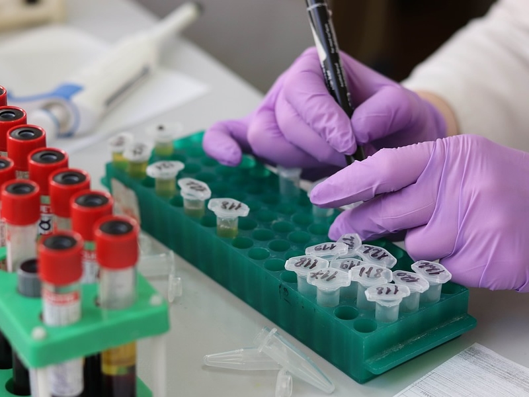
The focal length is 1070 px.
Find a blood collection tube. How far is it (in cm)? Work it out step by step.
Location: (86, 223)
Edges: (87, 283), (90, 190)
Size in pixels = √((90 − 87)² + (283 − 190)²) = 93 px
Actual size ≈ 3.4 cm
Depth = focal length × actual size / size in pixels = 1070 × 3.4 / 93 = 39.1 cm
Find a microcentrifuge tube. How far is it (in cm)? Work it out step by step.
Location: (242, 360)
Edges: (203, 358), (282, 366)
Size in pixels = √((282 − 203)² + (366 − 358)²) = 79 px
Actual size ≈ 3.4 cm
Depth = focal length × actual size / size in pixels = 1070 × 3.4 / 79 = 46.1 cm
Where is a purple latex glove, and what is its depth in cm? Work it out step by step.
Location: (323, 121)
Edges: (203, 137), (432, 105)
Size in pixels = √((432 − 203)² + (137 − 105)²) = 231 px
Actual size ≈ 11.9 cm
Depth = focal length × actual size / size in pixels = 1070 × 11.9 / 231 = 55.1 cm
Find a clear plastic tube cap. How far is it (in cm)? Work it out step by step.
Location: (328, 279)
Edges: (307, 278), (350, 280)
Size in pixels = √((350 − 307)² + (280 − 278)²) = 43 px
Actual size ≈ 1.9 cm
Depth = focal length × actual size / size in pixels = 1070 × 1.9 / 43 = 47.3 cm
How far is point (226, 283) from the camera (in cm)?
50.7
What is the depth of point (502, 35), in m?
0.685
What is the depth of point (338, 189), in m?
0.493
